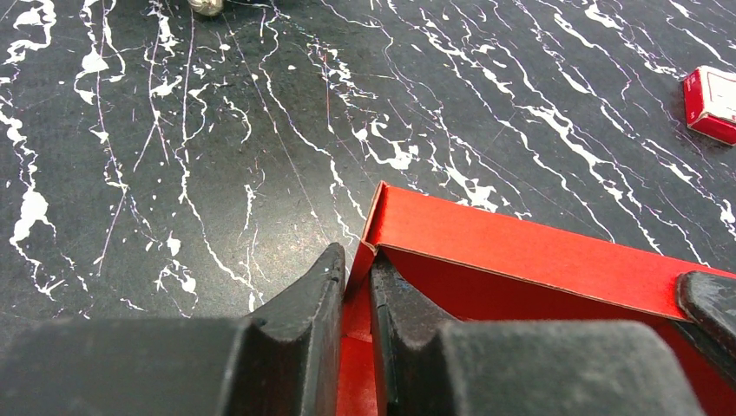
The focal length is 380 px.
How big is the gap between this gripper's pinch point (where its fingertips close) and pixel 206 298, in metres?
0.073

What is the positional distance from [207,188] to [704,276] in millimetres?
206

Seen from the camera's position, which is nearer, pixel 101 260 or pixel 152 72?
pixel 101 260

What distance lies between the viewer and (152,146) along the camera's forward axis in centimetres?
20.6

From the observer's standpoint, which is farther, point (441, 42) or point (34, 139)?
point (441, 42)

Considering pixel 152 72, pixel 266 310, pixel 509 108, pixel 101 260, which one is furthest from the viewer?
pixel 509 108

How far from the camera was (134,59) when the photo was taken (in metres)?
0.239

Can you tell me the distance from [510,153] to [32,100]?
0.288 metres

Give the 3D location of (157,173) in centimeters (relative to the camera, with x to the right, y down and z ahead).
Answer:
(-10.8, -2.0, 19.8)

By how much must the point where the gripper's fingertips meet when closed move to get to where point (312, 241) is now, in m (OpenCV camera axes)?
(-0.023, -0.003, 0.042)

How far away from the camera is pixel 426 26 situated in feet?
1.025

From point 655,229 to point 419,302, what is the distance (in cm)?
22.3

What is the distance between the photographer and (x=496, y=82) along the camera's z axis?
286mm

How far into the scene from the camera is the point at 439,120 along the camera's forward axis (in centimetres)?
25.4

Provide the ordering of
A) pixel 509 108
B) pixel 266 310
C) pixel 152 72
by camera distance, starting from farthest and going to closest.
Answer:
pixel 509 108 → pixel 152 72 → pixel 266 310

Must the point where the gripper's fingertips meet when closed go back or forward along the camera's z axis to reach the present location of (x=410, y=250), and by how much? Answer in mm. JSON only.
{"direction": "back", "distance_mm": 45}

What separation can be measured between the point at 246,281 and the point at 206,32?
7.53 inches

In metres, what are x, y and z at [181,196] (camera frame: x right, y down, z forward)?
(-0.093, -0.008, 0.193)

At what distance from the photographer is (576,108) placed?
286mm

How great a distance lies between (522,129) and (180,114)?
223 millimetres

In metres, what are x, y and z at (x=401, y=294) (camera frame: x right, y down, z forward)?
(0.010, 0.021, 0.097)

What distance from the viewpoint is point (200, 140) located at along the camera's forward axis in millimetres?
213

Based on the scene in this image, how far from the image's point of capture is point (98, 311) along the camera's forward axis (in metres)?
0.158

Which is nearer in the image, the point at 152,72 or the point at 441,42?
the point at 152,72

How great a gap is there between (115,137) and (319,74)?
0.132 meters

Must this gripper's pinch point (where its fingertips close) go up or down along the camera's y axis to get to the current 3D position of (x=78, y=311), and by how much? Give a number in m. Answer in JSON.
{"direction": "down", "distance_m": 0.025}

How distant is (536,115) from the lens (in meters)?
0.274
